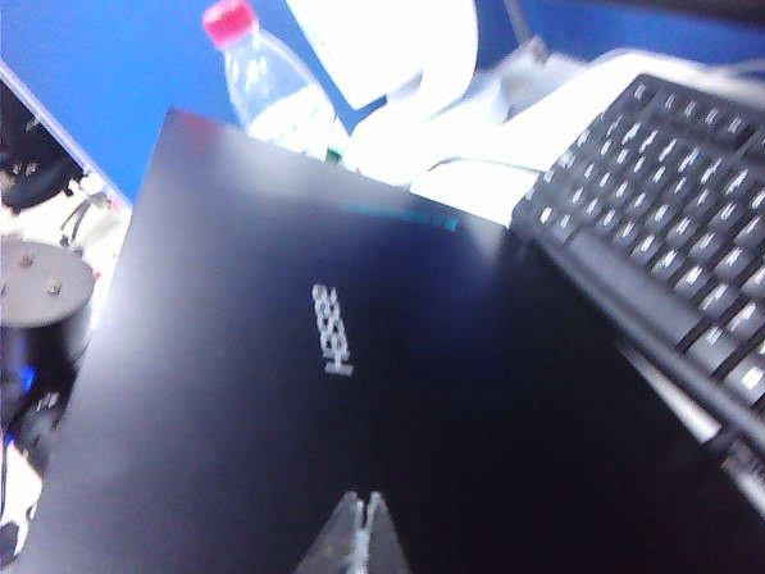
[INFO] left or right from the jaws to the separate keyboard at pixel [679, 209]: right
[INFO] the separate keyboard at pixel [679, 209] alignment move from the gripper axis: 15.6 cm right; 6.3 cm down
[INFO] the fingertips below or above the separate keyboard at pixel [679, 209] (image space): below
